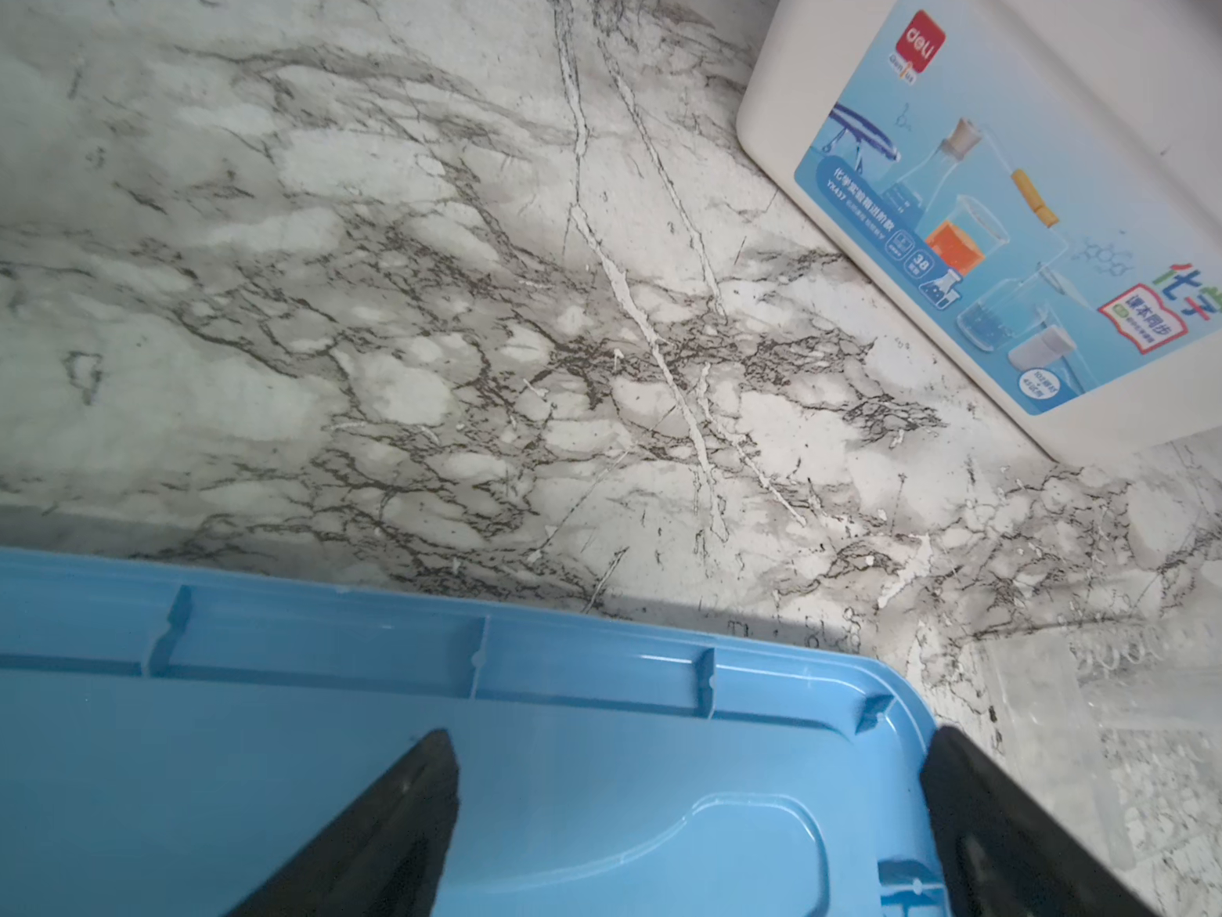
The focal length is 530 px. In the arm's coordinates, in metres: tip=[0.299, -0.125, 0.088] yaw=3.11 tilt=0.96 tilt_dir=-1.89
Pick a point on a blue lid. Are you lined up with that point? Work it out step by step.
Blue lid: at (158, 716)
Going straight down, the gripper lands at: (586, 748)
Gap right in the image ≈ -0.104 m
Gap up in the image ≈ 0.009 m
Image right, in the arm's axes = (cos(yaw), sin(yaw)) = (cos(3.11), sin(3.11)) = (-1.000, 0.032)
Image up, in the arm's axes = (-sin(yaw), cos(yaw)) = (-0.032, -1.000)
Move = gap right * image right + gap up * image up = -0.104 * (-1.000, 0.032) + 0.009 * (-0.032, -1.000) = (0.104, -0.012) m
Target = tip + move = (0.299, -0.125) + (0.104, -0.012) = (0.403, -0.137) m
Distance to move = sqrt(0.104^2 + (-0.012)^2) = 0.105 m
Lined up (within 0.02 m)? 0.105 >= 0.02, so no
